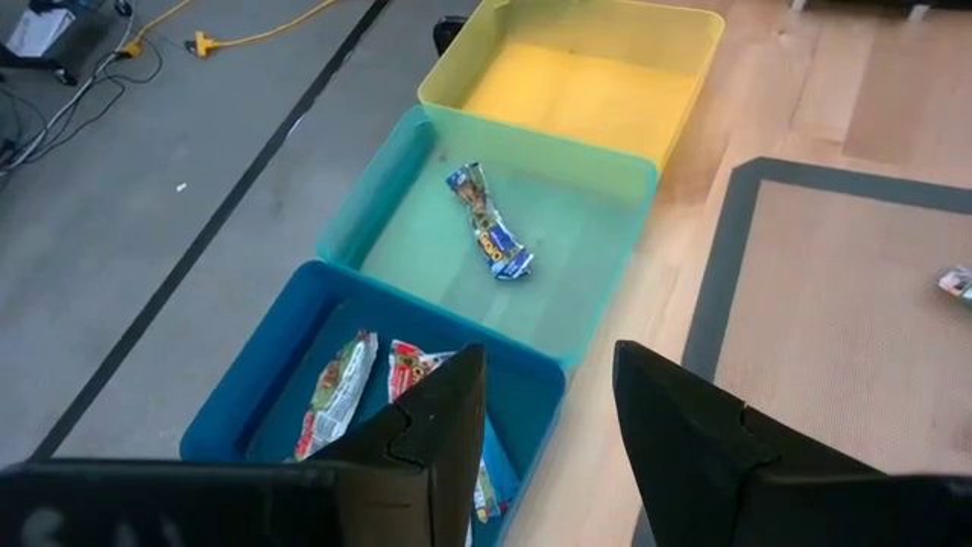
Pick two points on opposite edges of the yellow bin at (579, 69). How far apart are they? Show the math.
Physical span: about 25.7 cm
Opposite edges: (464, 27), (696, 94)
Apparent span = sqrt((696 - 464)^2 + (94 - 27)^2) = 241 px
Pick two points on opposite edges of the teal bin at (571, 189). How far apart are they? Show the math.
Physical span: about 25.7 cm
Opposite edges: (373, 159), (621, 271)
Apparent span = sqrt((621 - 373)^2 + (271 - 159)^2) = 272 px
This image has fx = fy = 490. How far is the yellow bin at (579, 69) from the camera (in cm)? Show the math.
Distance from the camera = focal length * physical span / apparent span = 490 * 25.7 / 241 = 52.3 cm
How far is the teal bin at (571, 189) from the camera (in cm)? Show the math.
Distance from the camera = focal length * physical span / apparent span = 490 * 25.7 / 272 = 46.3 cm
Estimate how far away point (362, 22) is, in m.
2.185
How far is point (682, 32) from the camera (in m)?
0.488
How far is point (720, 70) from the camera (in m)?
0.514
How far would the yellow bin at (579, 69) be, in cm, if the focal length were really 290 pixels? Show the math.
Distance from the camera = focal length * physical span / apparent span = 290 * 25.7 / 241 = 30.9 cm
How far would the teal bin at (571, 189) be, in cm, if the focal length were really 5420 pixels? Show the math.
Distance from the camera = focal length * physical span / apparent span = 5420 * 25.7 / 272 = 512.1 cm
